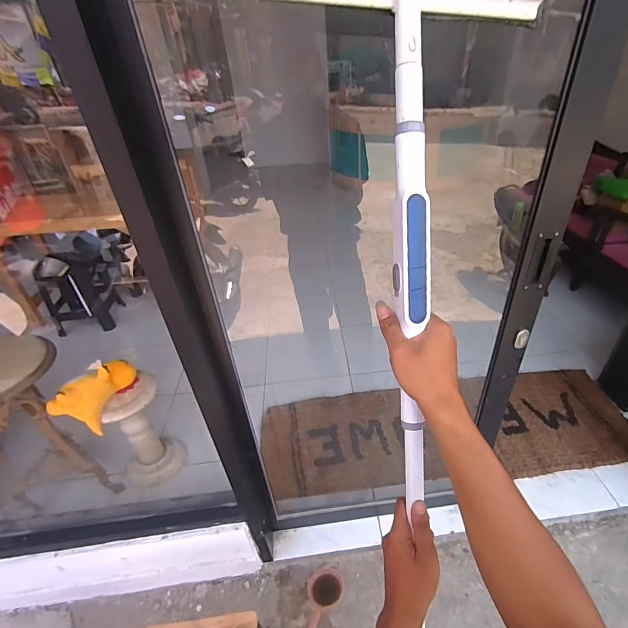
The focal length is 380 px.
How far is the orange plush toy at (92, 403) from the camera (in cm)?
138.9
